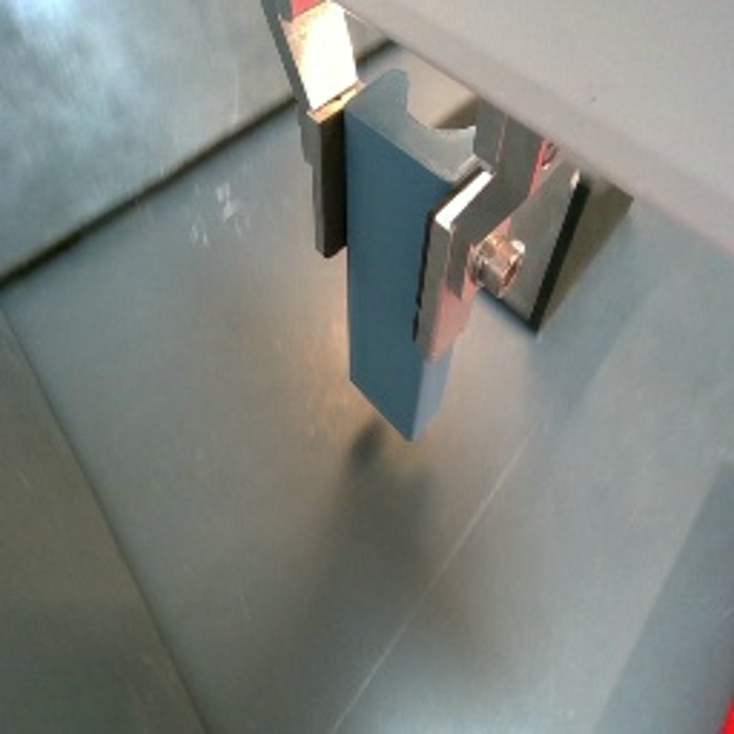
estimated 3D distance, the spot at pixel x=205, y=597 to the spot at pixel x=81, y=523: 5.4 cm
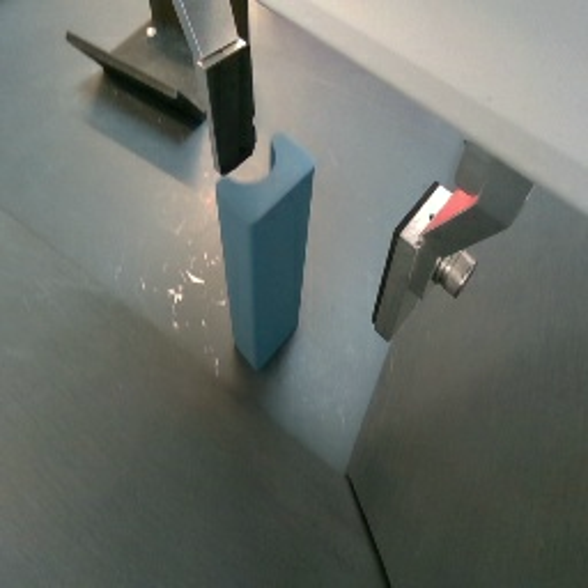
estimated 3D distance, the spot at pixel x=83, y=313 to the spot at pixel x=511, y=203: 20.0 cm
